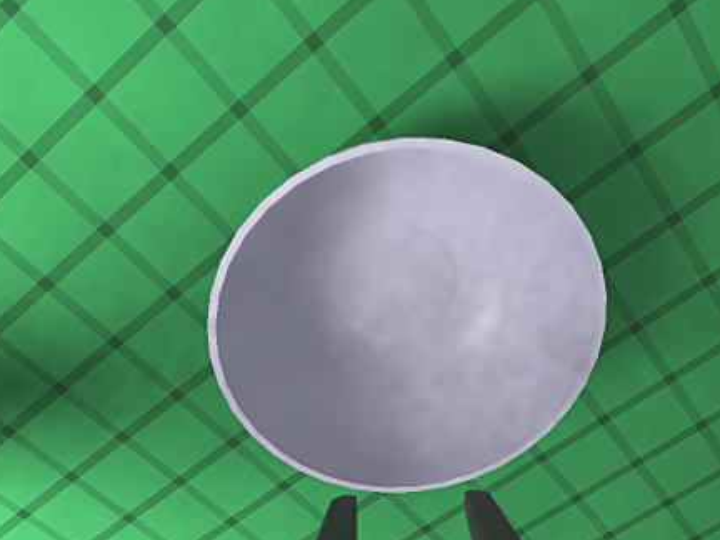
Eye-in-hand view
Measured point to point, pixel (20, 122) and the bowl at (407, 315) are 18.5 centimetres apart.
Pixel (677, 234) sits 27.9 centimetres from the camera.
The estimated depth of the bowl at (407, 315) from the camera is 28.3 centimetres.
